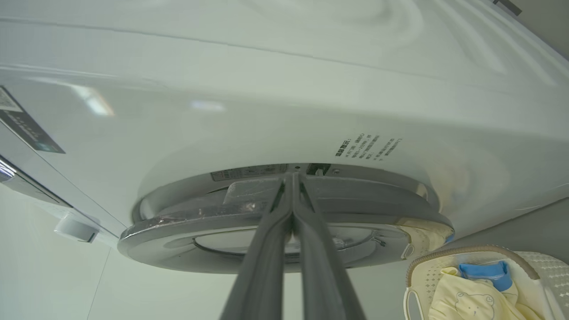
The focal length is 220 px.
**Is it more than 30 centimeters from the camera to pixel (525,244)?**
Yes

